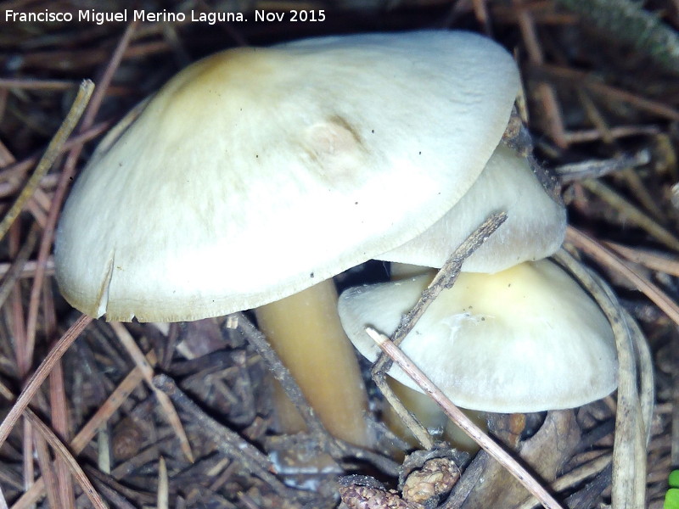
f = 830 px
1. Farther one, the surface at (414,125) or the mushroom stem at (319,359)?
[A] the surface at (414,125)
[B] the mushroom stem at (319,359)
[B]
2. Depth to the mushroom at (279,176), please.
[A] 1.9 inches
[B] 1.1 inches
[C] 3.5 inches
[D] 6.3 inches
[C]
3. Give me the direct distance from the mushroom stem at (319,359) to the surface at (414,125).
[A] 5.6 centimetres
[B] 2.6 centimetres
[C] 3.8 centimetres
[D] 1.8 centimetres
[C]
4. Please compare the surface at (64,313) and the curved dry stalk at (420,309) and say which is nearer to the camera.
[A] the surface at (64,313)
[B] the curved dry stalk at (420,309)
[B]
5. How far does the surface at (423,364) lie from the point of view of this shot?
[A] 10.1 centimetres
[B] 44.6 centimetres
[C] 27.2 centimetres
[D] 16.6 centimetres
[A]
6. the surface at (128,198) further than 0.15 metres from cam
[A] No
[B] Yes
[A]
